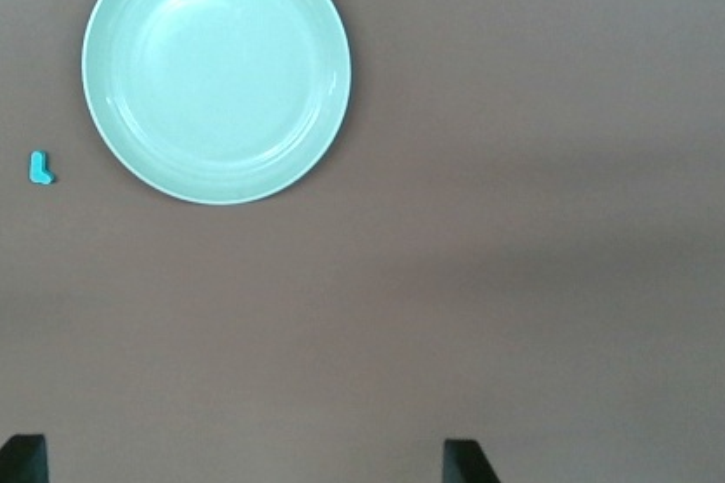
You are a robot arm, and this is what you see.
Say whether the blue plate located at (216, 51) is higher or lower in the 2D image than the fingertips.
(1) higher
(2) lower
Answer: (1)
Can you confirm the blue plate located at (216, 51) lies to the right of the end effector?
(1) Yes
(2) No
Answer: (2)
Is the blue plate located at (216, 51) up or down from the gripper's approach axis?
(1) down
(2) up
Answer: (2)
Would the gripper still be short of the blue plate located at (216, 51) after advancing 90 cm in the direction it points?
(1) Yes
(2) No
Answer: (2)
